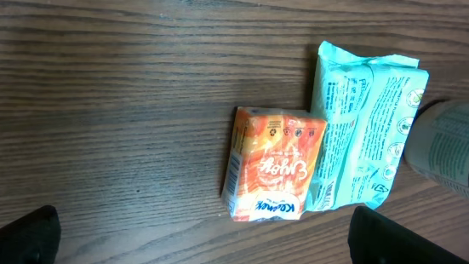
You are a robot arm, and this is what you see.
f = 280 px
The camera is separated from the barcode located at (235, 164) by 17.8 cm.
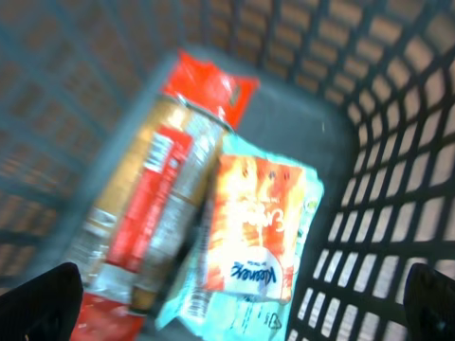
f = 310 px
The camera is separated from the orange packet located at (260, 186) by 17.5 cm.
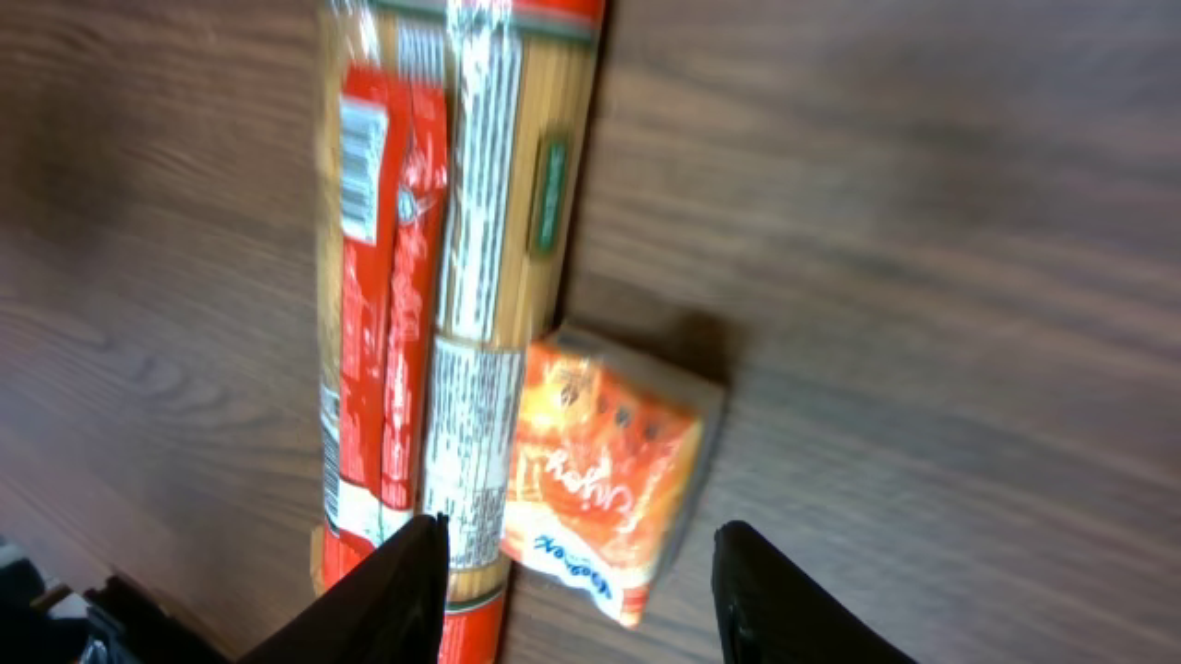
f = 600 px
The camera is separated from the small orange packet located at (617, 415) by 15.5 cm.
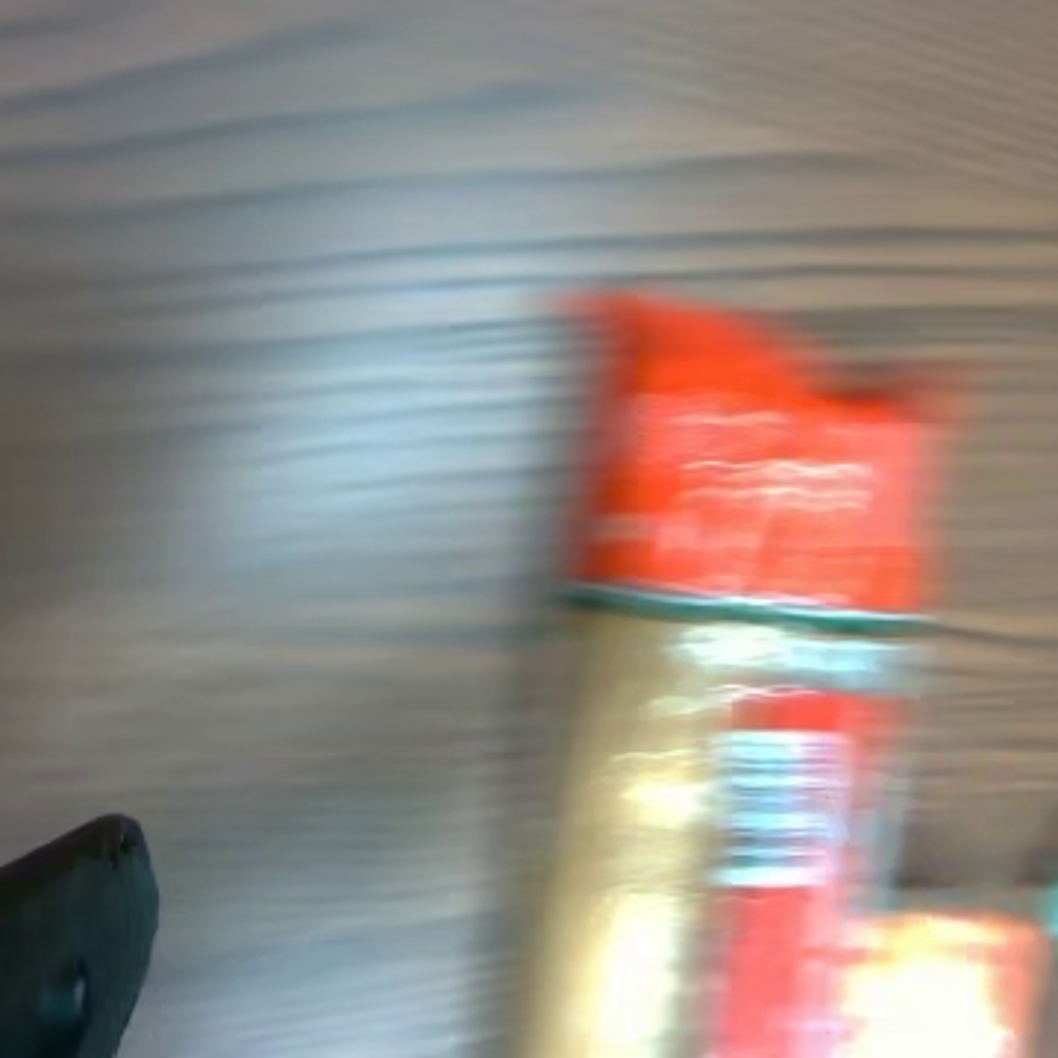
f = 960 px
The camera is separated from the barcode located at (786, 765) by 20.1 cm.
